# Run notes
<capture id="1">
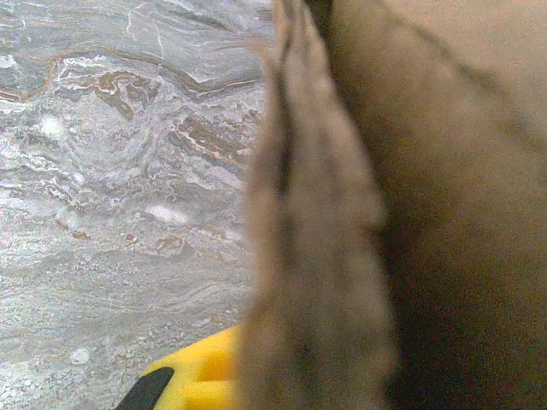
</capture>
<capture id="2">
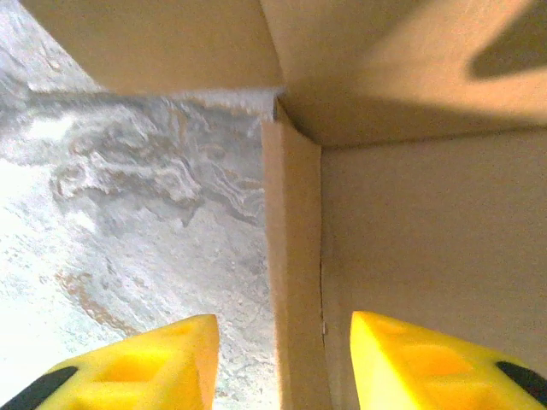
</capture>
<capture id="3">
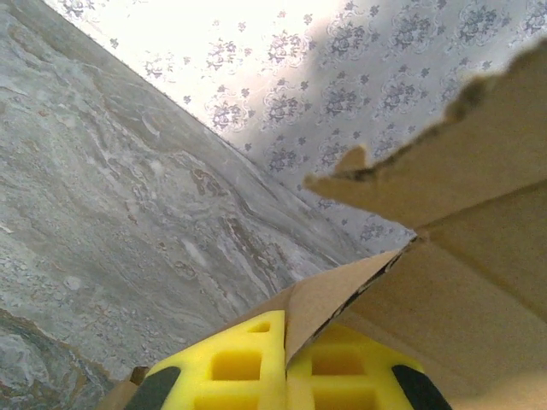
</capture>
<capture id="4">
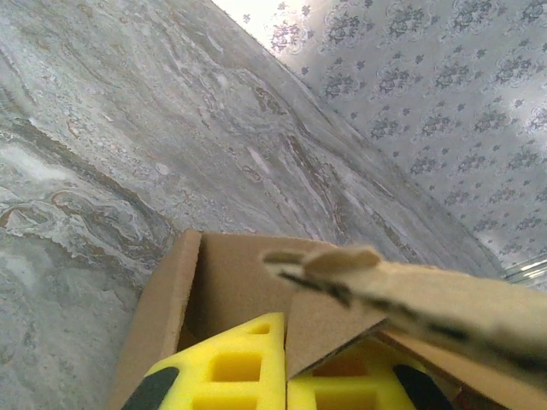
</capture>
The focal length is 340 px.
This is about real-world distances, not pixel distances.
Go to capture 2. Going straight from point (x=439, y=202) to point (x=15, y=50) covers 271 mm.
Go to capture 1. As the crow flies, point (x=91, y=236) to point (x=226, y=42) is 245 mm.
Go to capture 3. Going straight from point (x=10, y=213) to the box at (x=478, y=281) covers 267 mm.
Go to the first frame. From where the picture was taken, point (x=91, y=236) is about 246 mm away.
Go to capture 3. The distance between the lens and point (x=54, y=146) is 283 mm.
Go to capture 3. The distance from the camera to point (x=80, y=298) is 218 mm.
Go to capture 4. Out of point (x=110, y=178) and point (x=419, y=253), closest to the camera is point (x=110, y=178).
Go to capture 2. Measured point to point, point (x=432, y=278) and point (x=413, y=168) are 48 mm apart.
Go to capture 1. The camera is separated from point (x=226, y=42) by 361 mm.
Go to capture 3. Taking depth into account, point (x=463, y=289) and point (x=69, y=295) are 227 mm apart.
